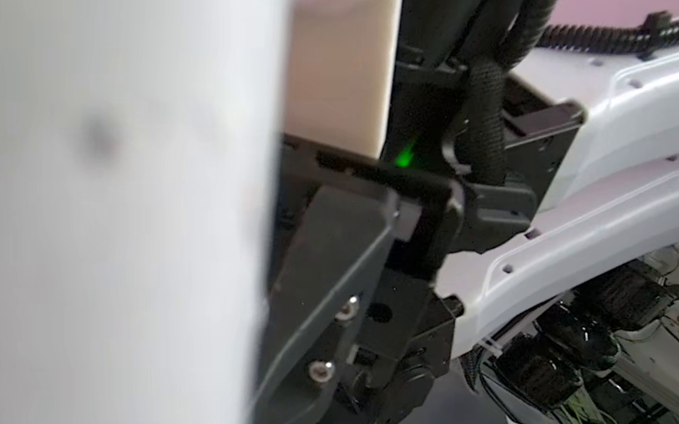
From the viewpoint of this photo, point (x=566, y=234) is 37.6 cm away.
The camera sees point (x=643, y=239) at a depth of 40.7 cm.
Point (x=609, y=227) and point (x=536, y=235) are 4.8 cm apart.
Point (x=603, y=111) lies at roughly 29.0 cm from the camera.
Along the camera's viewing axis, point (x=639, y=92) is 30.7 cm out.
